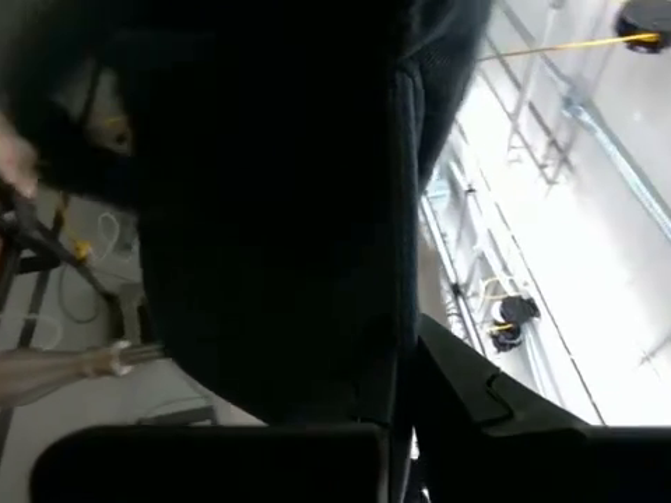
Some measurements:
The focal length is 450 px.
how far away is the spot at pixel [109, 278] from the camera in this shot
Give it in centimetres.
281 centimetres
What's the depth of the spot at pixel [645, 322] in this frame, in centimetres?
260 centimetres
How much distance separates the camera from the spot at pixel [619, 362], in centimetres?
281 centimetres
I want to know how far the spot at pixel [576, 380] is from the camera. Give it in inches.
125 inches
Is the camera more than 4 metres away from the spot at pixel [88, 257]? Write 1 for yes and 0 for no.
0
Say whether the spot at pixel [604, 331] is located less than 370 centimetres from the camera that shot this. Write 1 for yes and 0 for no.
1
